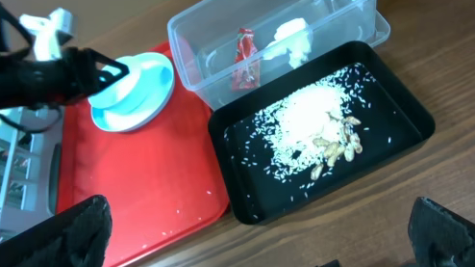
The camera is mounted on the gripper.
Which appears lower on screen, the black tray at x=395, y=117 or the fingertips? the fingertips
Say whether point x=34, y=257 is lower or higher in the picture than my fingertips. lower
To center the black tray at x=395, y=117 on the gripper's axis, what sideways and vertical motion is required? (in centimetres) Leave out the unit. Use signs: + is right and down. 18.2, 12.9
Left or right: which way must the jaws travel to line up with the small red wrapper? left
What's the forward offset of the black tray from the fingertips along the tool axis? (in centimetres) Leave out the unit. 30.1
